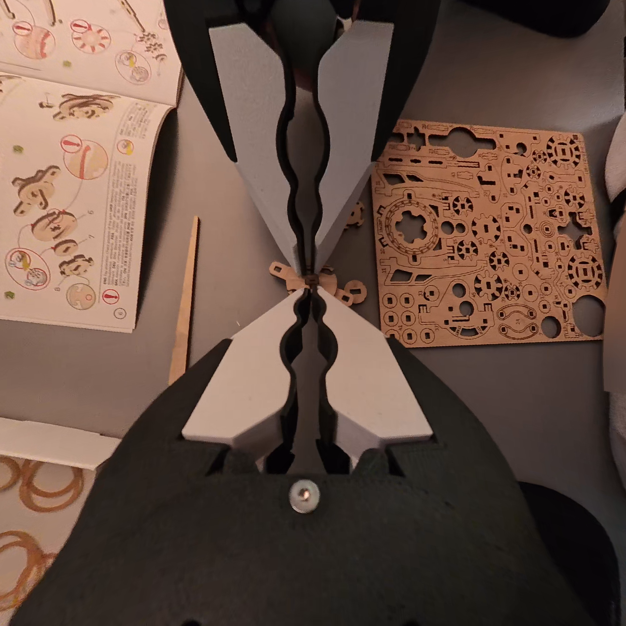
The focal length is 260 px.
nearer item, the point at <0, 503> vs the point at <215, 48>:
The point at <215, 48>
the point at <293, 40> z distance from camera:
105 mm
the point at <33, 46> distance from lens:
162 mm
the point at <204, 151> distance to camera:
172 mm
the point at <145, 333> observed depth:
155 mm
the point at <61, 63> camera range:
163 mm
